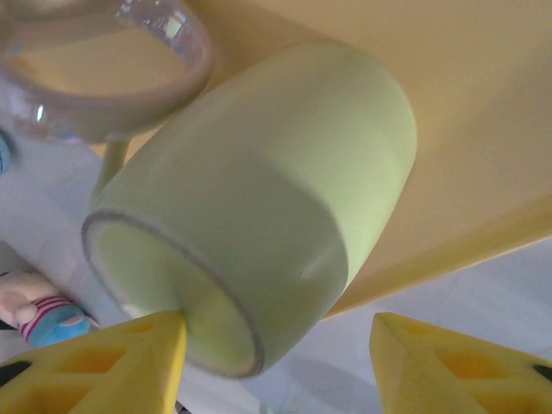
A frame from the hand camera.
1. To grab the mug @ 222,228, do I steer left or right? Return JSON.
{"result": "left"}
